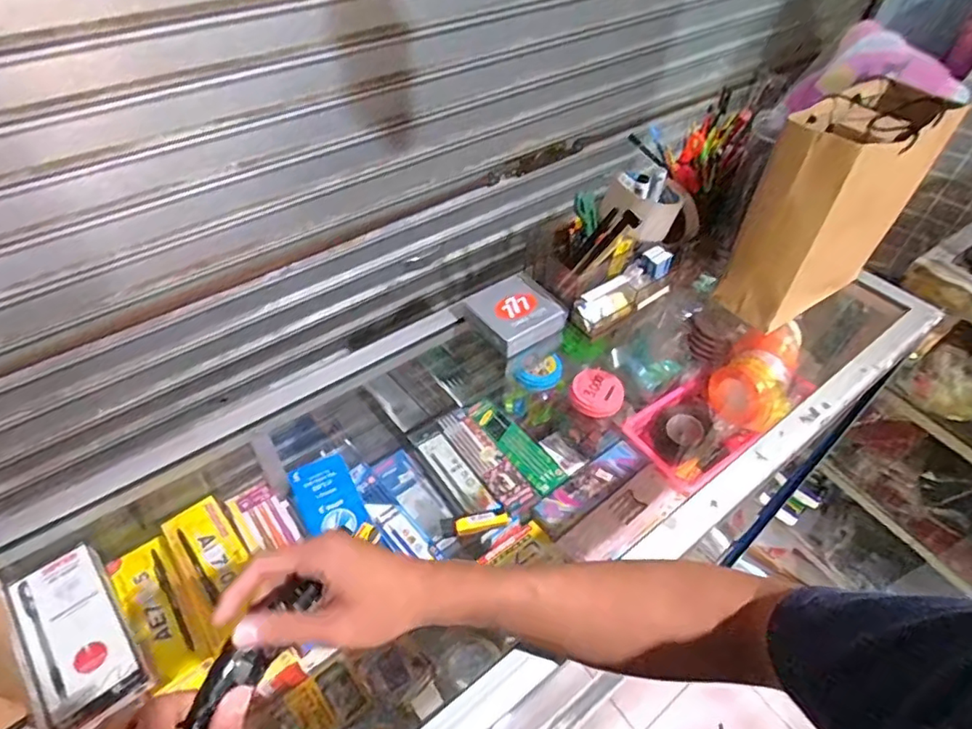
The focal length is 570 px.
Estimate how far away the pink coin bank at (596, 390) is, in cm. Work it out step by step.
Opposite edges: (568, 394), (625, 394)
Real span ≈ 7.5 cm
Span in pixels = 625 - 568 = 57 px
Distance = focal length · real span / span in pixels = 570 · 7.5 / 57 = 75.0 cm
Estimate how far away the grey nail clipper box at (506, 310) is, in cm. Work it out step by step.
Opposite edges: (457, 311), (567, 315)
Real span ≈ 12.8 cm
Span in pixels = √((567 - 457)² + (315 - 311)²) = 110 px
Distance = focal length · real span / span in pixels = 570 · 12.8 / 110 = 66.3 cm
